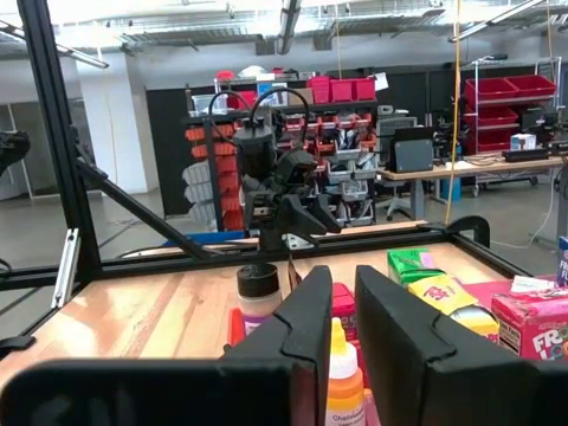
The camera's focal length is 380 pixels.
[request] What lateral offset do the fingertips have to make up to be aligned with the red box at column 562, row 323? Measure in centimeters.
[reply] Right by 16.6 cm.
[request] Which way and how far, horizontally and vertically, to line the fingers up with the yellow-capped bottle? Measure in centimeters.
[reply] Right by 2.0 cm, then down by 14.7 cm.
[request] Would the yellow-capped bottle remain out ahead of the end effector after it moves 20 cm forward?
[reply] No.
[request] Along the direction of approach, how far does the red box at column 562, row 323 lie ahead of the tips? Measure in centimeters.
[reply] 12.2 cm.
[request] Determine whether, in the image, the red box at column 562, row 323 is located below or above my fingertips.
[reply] Below.
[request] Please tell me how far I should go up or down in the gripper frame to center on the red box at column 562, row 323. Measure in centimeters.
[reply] Down by 10.4 cm.
